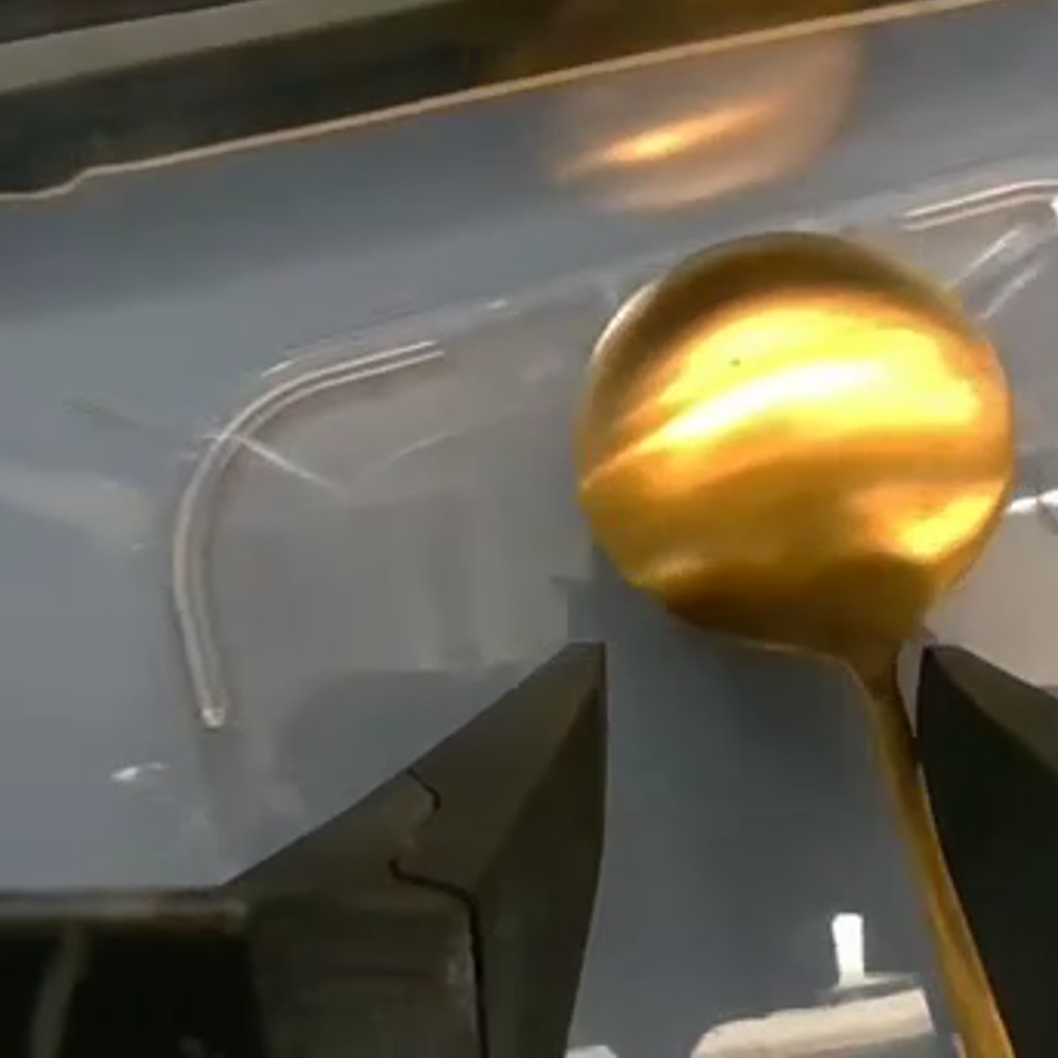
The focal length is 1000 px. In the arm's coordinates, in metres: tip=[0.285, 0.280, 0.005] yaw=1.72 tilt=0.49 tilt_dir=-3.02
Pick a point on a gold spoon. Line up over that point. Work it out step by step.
Gold spoon: at (794, 414)
Spot straight below the gripper: (767, 686)
Error right in the picture ≈ 0.001 m
Error up in the picture ≈ 0.026 m
Picture right, in the arm's axes = (cos(yaw), sin(yaw)) = (cos(1.72), sin(1.72)) = (-0.149, 0.989)
Picture up, in the arm's axes = (-sin(yaw), cos(yaw)) = (-0.989, -0.149)
Move = error right · picture right + error up · picture up = 0.001 · (-0.149, 0.989) + 0.026 · (-0.989, -0.149) = (-0.026, -0.003) m
Target = tip + move = (0.285, 0.280) + (-0.026, -0.003) = (0.259, 0.277) m
Length of the move = √((-0.026)² + (-0.003)²) = 0.026 m
Lined up already (within 0.02 m)? 0.026 ≥ 0.02, so no
